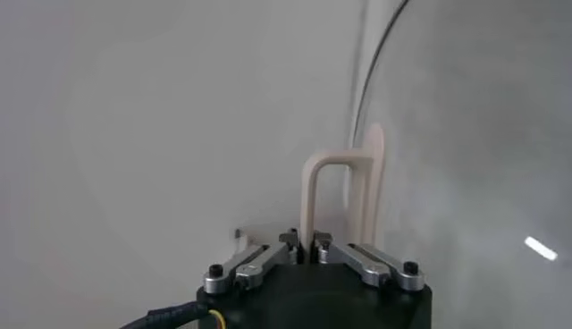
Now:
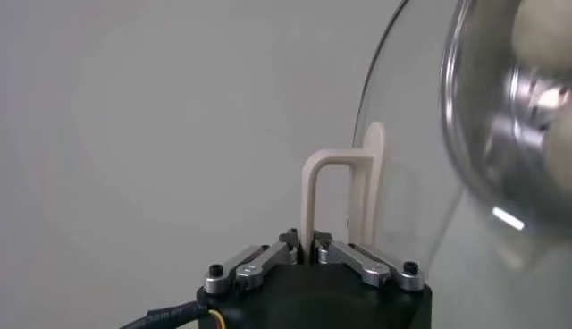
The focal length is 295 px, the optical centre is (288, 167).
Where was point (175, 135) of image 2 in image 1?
out of view
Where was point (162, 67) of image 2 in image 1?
out of view
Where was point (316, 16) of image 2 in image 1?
out of view
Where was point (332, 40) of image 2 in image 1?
out of view
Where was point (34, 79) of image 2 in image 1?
out of view
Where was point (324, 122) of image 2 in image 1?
out of view
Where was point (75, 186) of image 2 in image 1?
out of view
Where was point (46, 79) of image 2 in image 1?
out of view
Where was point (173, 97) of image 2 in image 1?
out of view
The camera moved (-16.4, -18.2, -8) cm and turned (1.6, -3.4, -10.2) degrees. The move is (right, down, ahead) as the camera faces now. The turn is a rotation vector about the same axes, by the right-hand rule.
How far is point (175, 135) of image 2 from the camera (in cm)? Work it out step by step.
Same point in image 1: out of view, so can't triangulate
Depth by eye ≈ 48.3 cm
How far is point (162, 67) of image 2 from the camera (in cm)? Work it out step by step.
Same point in image 1: out of view, so can't triangulate
Depth by eye ≈ 47.1 cm
